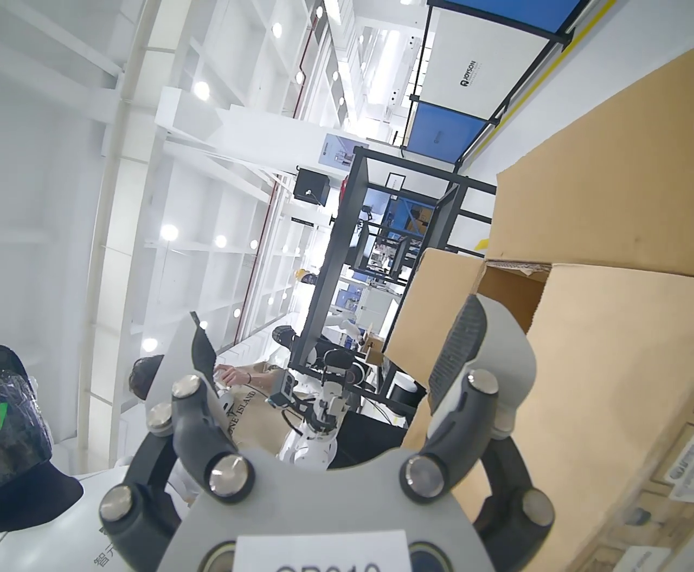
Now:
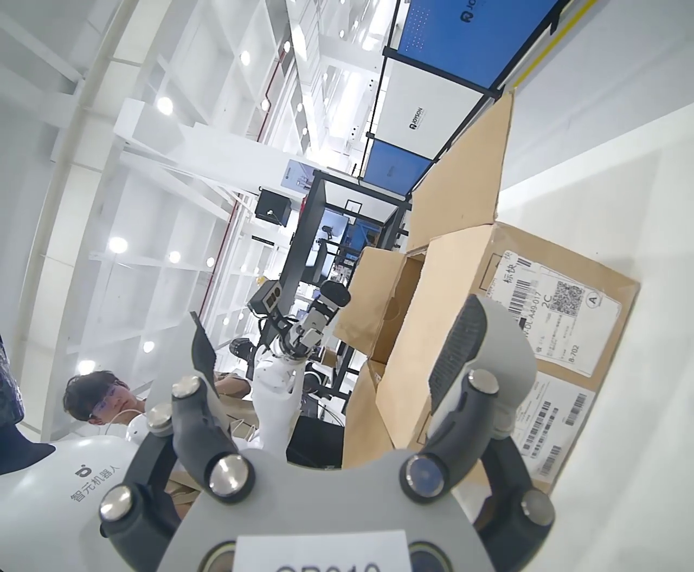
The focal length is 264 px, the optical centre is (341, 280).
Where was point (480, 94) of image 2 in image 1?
[545, 40]
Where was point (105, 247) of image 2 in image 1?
[159, 235]
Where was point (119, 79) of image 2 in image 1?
[155, 68]
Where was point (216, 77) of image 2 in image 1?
[248, 55]
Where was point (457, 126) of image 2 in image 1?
[518, 80]
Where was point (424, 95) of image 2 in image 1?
[478, 46]
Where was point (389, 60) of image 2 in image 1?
[435, 11]
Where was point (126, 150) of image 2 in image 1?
[169, 139]
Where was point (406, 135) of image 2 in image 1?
[456, 94]
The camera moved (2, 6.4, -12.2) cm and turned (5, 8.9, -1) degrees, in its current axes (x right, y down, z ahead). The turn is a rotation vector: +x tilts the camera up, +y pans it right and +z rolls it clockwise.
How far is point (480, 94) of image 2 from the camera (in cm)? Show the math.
Same point in image 1: (545, 40)
Lens distortion: too large to triangulate
Depth by eye ≈ 232.1 cm
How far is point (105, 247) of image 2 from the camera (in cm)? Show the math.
Same point in image 1: (159, 235)
Lens distortion: too large to triangulate
Depth by eye ≈ 407.0 cm
